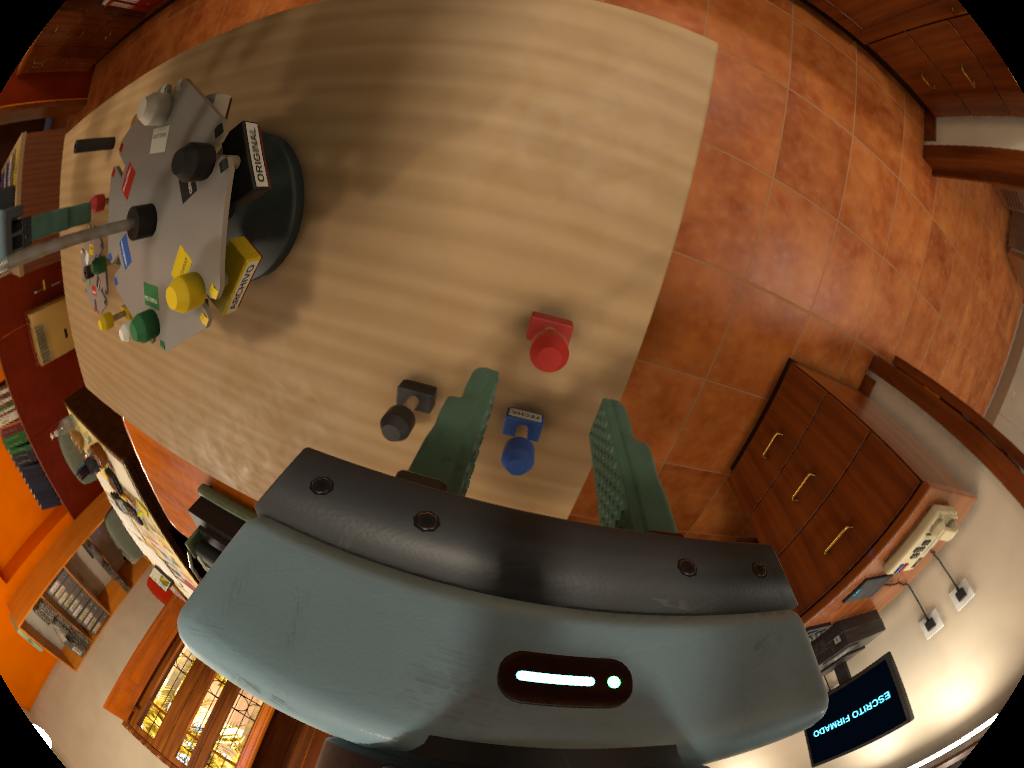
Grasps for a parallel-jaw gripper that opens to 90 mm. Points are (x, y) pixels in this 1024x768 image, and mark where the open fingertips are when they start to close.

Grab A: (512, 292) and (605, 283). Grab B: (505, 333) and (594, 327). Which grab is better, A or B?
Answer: B

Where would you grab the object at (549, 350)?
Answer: [[516, 338], [584, 340]]

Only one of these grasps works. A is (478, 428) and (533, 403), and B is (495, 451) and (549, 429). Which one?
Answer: B

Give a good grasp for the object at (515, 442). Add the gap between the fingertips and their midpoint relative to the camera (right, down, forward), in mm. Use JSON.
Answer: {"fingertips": [[499, 455], [543, 421]], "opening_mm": 46, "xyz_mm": [6, 41, 259]}

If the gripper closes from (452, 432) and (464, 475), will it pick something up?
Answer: No

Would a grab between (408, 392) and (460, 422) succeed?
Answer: No

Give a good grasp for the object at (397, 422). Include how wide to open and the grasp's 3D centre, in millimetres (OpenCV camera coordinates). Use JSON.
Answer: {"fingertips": [[384, 392], [431, 425]], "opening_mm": 44, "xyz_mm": [-78, 19, 258]}

